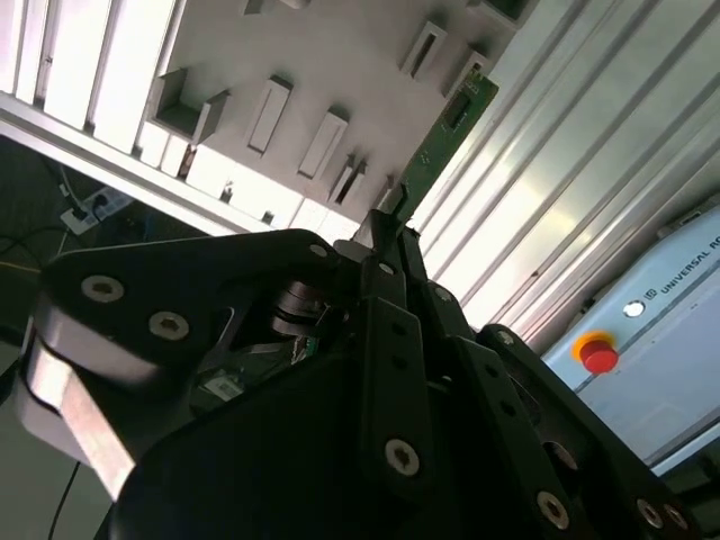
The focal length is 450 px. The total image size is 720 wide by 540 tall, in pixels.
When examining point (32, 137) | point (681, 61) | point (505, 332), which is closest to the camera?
point (505, 332)

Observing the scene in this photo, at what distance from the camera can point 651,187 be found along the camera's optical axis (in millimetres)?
363

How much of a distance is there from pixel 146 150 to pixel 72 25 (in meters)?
0.10

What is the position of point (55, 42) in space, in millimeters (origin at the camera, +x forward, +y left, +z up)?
(326, 224, 167)

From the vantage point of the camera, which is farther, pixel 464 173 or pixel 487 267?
pixel 487 267

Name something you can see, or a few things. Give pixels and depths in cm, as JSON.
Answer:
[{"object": "red button", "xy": [595, 356], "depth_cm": 38.2}]

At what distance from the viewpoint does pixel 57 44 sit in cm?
32.6

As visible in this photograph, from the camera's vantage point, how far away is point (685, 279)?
14.31 inches

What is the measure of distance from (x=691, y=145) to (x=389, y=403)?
392 mm

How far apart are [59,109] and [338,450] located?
1.305 feet

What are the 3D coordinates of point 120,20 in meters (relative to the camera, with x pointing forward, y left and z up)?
(0.316, 0.171, 0.177)

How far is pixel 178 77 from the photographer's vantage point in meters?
0.32

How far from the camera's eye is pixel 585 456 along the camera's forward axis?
0.09m

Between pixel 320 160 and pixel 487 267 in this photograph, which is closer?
pixel 320 160

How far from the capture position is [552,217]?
1.251 feet

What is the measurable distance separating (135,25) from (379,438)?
0.36 meters

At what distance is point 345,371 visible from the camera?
0.08m

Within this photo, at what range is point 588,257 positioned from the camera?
1.308 feet
